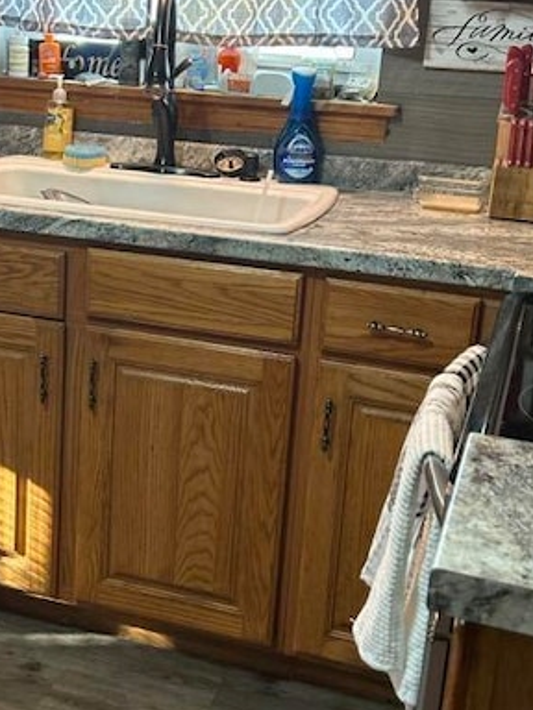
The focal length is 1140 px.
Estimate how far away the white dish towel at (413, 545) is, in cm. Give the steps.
Edges: (479, 345), (406, 709)
Physical size ≈ 41.1 cm
Size in the image = √((479 - 406)² + (709 - 345)²) = 371 px
Distance from the camera = focal length × physical size / size in the image = 1140 × 41.1 / 371 = 126.3 cm
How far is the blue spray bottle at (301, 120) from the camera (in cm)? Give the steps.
Edges: (303, 70), (296, 183)
Physical size ≈ 24.5 cm
Size in the image = √((303 - 296)² + (183 - 70)²) = 113 px
Distance from the camera = focal length × physical size / size in the image = 1140 × 24.5 / 113 = 247.2 cm
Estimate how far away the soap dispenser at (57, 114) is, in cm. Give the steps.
Edges: (62, 79), (54, 159)
Physical size ≈ 18.6 cm
Size in the image = √((62 - 54)² + (159 - 79)²) = 80 px
Distance from the camera = focal length × physical size / size in the image = 1140 × 18.6 / 80 = 265.1 cm
